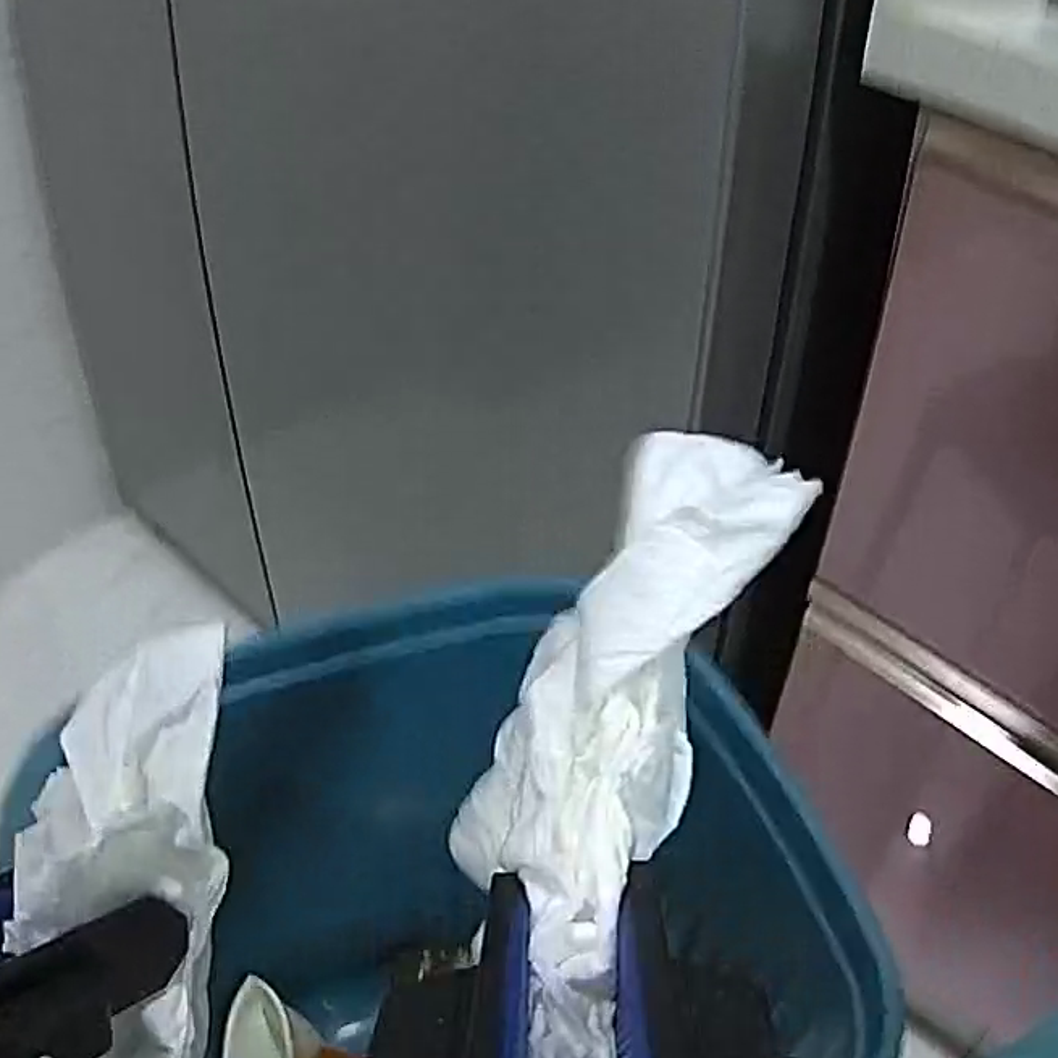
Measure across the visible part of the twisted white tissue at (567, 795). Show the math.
True size ≈ 2.6 cm
Opposite edges: (489, 768), (671, 831)
Size in pixels = sqrt((671 - 489)^2 + (831 - 768)^2) = 193 px
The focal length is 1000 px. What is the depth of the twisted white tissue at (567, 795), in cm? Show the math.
Distance from the camera = focal length * true size / size in pixels = 1000 * 2.6 / 193 = 13.5 cm
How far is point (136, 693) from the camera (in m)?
0.163
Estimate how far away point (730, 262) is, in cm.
47.4
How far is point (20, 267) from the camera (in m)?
1.057
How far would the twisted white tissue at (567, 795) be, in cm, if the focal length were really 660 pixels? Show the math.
Distance from the camera = focal length * true size / size in pixels = 660 * 2.6 / 193 = 8.9 cm
